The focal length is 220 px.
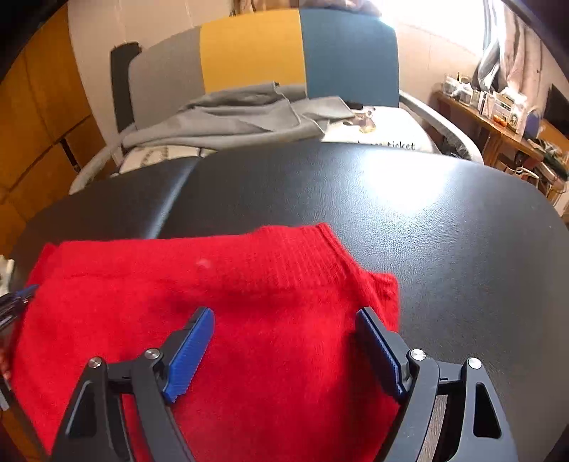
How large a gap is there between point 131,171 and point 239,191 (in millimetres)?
288

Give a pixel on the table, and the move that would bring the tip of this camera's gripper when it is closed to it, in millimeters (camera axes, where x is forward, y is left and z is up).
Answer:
(445, 231), offset (62, -174, 56)

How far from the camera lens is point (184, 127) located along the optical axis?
0.560m

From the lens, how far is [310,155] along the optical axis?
0.292 m

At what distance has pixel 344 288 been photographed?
13.5 centimetres

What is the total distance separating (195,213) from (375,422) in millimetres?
253

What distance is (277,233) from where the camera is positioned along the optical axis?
0.168m

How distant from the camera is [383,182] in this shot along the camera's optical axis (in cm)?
24.5

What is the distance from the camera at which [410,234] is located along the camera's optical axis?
7.57 inches

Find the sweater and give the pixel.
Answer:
(213, 302)

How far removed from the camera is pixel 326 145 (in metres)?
0.311

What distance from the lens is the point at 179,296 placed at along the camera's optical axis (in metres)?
0.132

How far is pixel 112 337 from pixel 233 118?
0.636m

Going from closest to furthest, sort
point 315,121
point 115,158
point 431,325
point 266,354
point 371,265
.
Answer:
point 266,354 → point 431,325 → point 371,265 → point 315,121 → point 115,158

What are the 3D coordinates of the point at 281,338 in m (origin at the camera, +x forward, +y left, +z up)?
(0.117, 0.002, -0.050)

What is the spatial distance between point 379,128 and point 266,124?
1.094 feet

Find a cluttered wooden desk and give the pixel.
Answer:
(495, 128)

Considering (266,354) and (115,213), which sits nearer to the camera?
(266,354)

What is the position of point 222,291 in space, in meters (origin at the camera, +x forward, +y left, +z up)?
(0.134, 0.040, -0.027)

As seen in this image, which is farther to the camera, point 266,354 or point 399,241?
point 399,241
